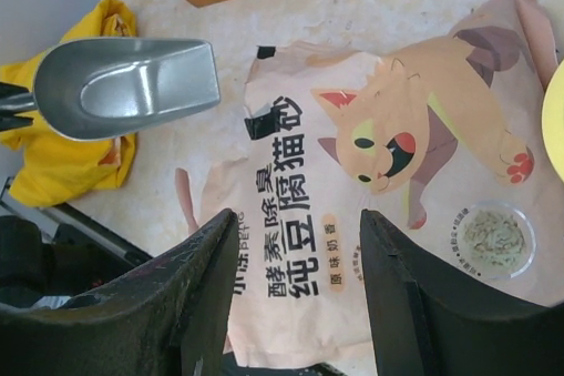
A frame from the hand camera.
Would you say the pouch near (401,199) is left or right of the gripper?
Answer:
Right.
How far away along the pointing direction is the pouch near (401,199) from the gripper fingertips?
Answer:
9.1 centimetres.
